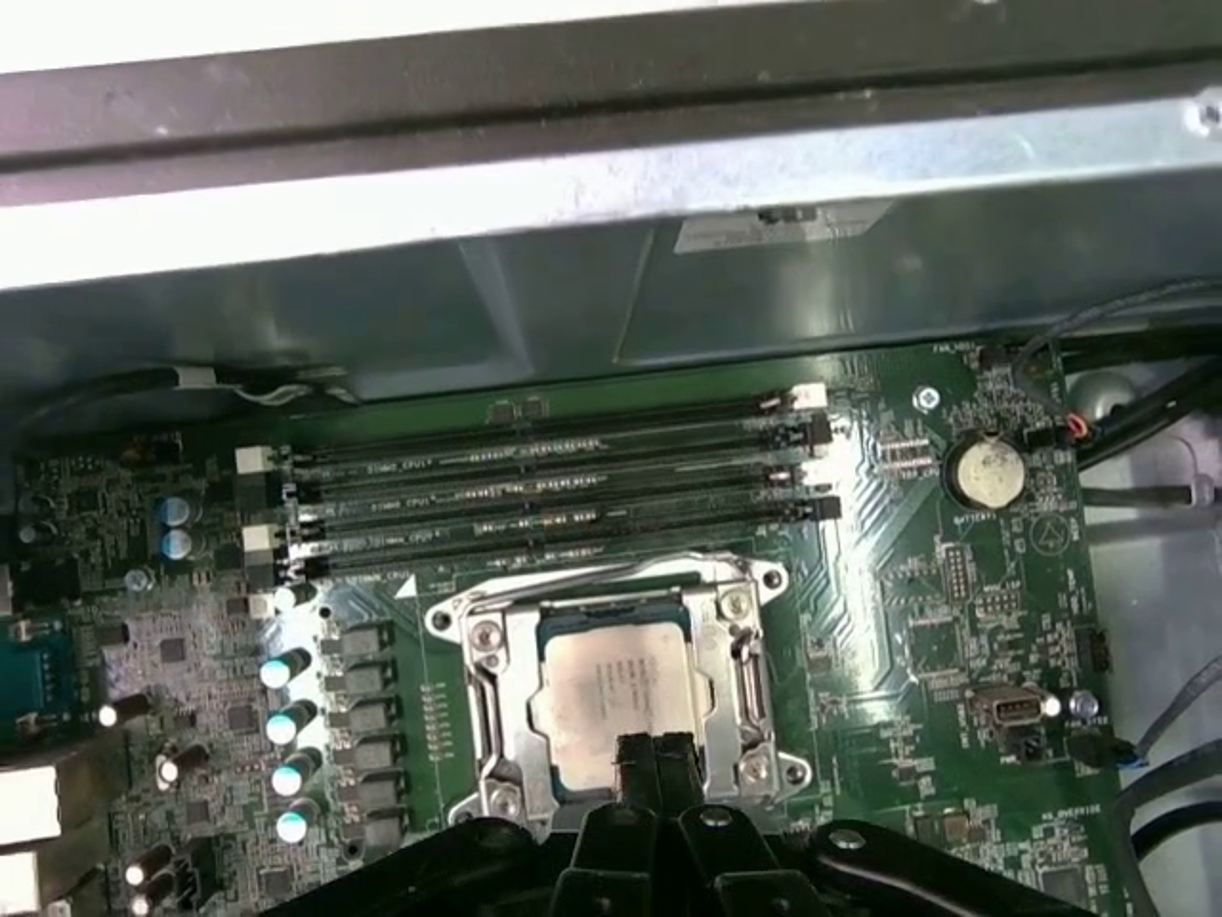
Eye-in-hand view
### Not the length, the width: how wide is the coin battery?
23 millimetres

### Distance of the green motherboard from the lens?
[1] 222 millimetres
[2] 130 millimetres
1

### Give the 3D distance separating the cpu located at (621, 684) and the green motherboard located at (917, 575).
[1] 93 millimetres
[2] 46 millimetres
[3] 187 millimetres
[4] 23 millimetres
1

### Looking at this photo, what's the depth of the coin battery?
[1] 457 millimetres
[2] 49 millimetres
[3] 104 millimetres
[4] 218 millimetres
4

